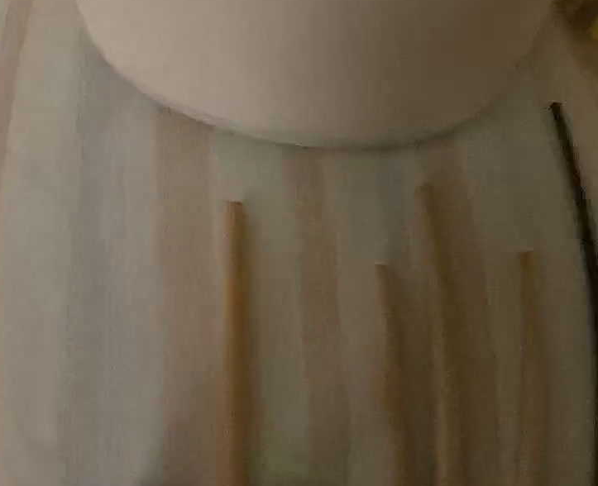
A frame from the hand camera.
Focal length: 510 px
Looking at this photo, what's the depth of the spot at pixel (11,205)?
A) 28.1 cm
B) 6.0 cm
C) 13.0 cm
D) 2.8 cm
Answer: C
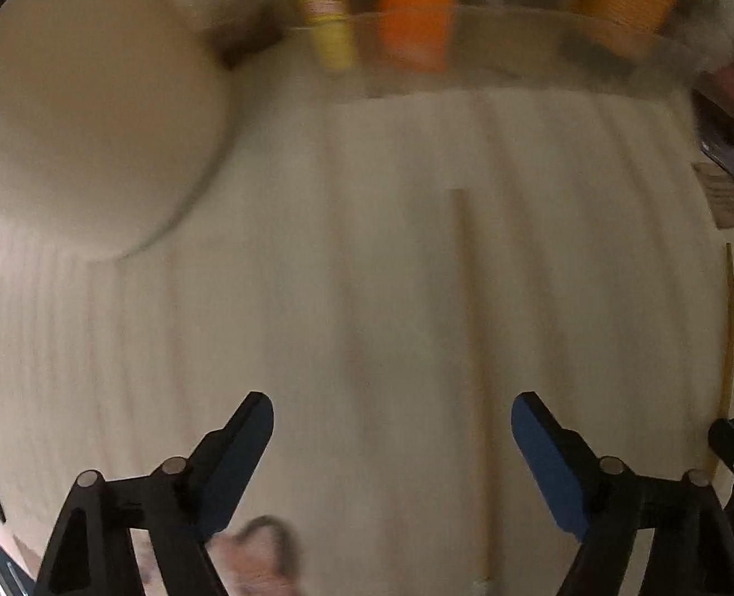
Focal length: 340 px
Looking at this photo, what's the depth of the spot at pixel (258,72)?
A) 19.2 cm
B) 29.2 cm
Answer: A
